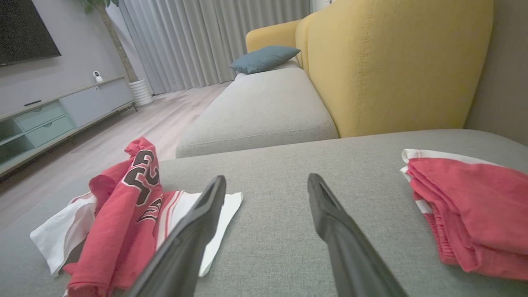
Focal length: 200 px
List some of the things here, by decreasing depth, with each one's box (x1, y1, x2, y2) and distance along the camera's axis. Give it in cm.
- gray curtain: [120, 0, 310, 94]; 339.6 cm
- green potted plant: [79, 0, 153, 106]; 313.3 cm
- white ribbed plant pot: [129, 79, 153, 107]; 312.0 cm
- blue pillow: [231, 46, 300, 74]; 158.0 cm
- yellow gray sofa: [177, 0, 493, 158]; 46.9 cm
- red jersey: [64, 137, 174, 297]; 23.8 cm

